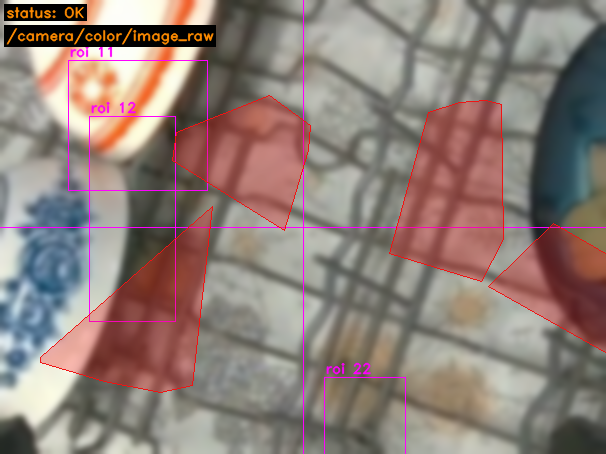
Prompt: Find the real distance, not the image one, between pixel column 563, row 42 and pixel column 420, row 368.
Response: Best guess: 0.147 m.

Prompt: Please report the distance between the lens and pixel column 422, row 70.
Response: Maybe 0.417 m.

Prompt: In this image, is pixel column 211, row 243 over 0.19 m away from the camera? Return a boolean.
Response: True

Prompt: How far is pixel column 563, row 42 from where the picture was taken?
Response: It's 0.399 m away.

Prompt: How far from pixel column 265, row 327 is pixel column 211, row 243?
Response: It's about 0.046 m.

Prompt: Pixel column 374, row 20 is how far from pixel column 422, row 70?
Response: 0.033 m or so.

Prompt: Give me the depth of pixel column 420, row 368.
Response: That's 0.385 m.

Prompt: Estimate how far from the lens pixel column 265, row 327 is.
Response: Approximately 0.412 m.

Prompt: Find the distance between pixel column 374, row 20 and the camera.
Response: Its depth is about 0.429 m.

